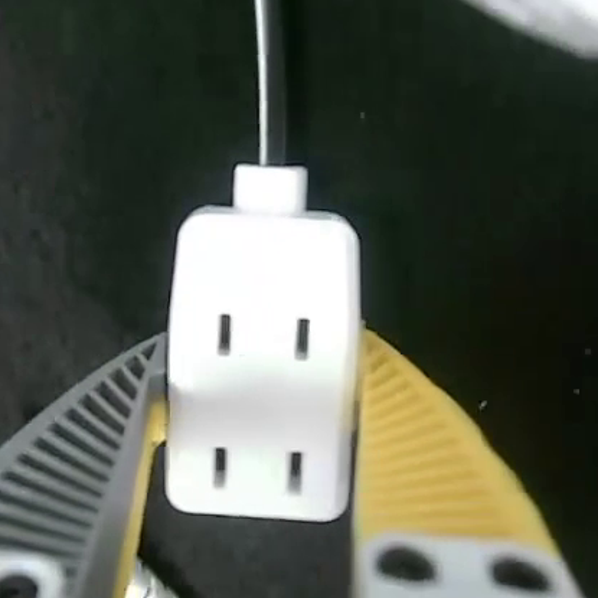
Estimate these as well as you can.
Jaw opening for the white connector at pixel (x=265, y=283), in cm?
3.0 cm.
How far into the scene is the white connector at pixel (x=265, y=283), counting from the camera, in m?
0.101 m.
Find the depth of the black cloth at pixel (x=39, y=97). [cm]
10.7 cm.
